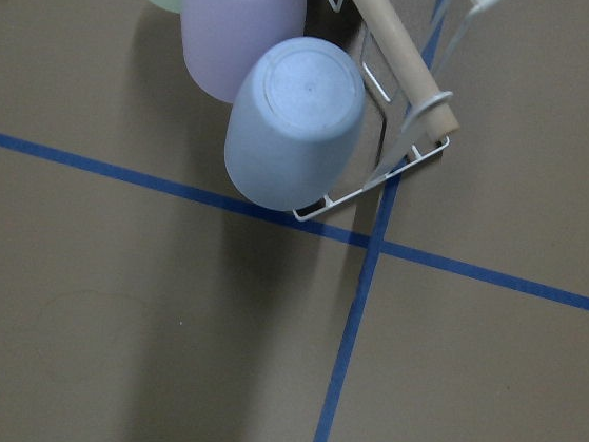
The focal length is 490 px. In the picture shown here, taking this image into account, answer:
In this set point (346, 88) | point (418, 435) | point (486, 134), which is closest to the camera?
point (346, 88)

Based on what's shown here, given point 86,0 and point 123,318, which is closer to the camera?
point 123,318

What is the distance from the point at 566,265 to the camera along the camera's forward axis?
0.369m

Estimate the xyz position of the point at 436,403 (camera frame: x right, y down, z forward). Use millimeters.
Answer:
(106, 136, 359)

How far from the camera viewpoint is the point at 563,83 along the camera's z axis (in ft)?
1.263

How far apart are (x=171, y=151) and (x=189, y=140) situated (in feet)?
0.053

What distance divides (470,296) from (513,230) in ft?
0.204

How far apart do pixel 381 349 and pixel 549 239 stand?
0.511ft

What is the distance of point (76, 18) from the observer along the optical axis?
39.5 cm

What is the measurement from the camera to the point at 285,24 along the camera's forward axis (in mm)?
256

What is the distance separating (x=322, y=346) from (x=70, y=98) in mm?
275

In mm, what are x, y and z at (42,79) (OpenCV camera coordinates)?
(-199, -112, 389)

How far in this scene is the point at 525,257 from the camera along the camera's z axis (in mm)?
370

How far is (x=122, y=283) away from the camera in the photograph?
0.371 metres

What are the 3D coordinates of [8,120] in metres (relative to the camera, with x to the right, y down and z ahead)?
(-0.223, -0.078, 0.386)

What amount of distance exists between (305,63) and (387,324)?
0.216 m

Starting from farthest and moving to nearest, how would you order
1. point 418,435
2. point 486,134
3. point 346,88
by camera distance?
1. point 486,134
2. point 418,435
3. point 346,88

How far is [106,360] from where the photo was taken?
365 millimetres

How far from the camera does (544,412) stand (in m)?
0.357

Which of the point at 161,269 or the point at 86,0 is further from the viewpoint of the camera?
the point at 86,0

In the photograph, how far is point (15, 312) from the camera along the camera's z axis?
36.9 centimetres

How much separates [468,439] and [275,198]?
23.4 centimetres

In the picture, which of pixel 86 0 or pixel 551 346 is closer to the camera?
pixel 551 346
